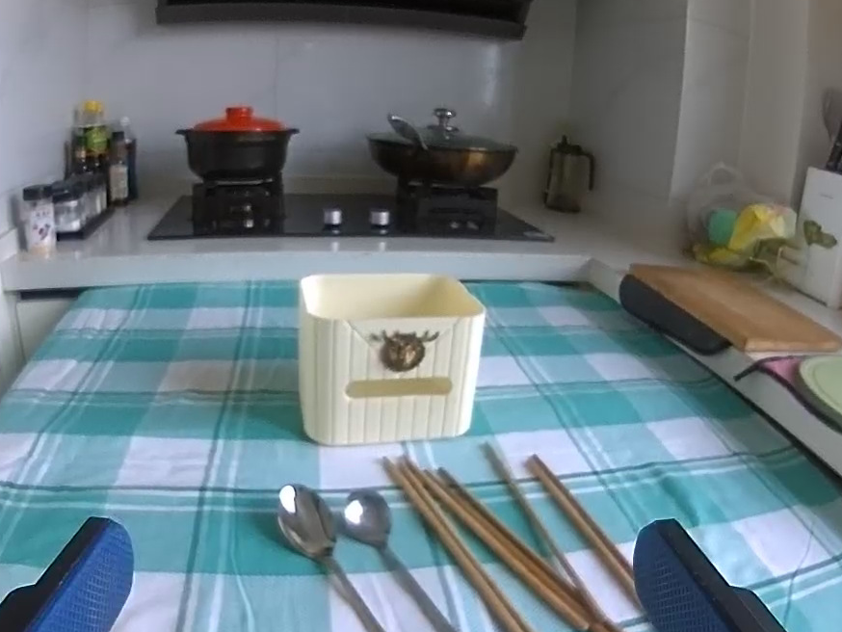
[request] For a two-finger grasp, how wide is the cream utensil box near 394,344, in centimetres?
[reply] 15.8 centimetres
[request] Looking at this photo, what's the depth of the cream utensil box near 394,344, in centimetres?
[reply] 49.9 centimetres
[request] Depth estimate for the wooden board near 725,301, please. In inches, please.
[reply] 29.9 inches
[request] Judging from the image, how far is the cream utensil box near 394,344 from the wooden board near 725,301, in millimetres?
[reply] 560 millimetres
